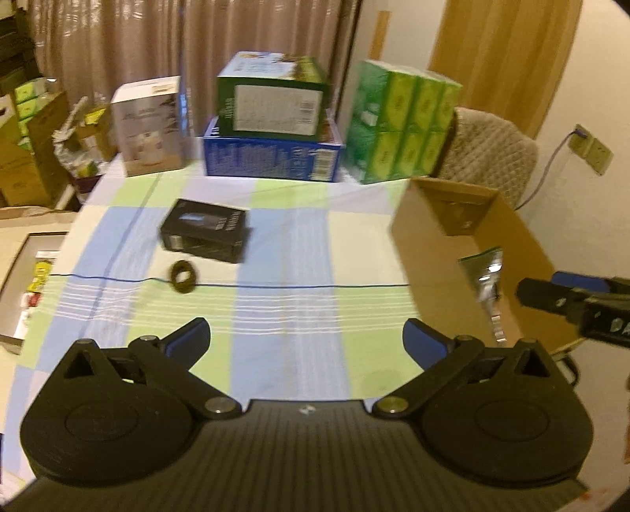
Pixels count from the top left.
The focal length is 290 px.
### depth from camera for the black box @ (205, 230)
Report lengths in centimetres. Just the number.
41.8

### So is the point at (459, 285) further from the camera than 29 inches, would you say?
no

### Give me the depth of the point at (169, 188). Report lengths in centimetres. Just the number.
53.5

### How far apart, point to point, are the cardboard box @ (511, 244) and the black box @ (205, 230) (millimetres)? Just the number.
532

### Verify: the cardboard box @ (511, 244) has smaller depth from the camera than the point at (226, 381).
no

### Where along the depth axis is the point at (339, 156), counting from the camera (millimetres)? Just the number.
574

